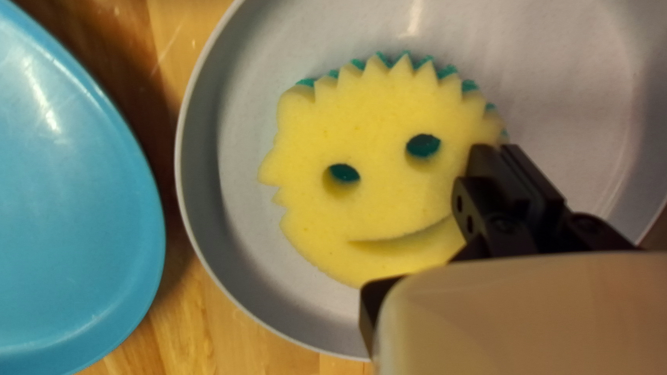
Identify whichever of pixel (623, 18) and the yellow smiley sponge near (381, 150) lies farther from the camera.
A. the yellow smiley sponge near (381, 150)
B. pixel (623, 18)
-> B
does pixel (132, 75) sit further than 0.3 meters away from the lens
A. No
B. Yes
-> A
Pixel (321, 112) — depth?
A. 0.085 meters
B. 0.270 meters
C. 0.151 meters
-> C
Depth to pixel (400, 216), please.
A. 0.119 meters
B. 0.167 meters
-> B
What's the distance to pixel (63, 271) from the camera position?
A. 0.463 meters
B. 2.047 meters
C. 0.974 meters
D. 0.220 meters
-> D
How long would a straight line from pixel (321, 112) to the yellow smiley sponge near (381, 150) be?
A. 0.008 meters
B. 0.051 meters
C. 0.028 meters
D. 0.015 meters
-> C
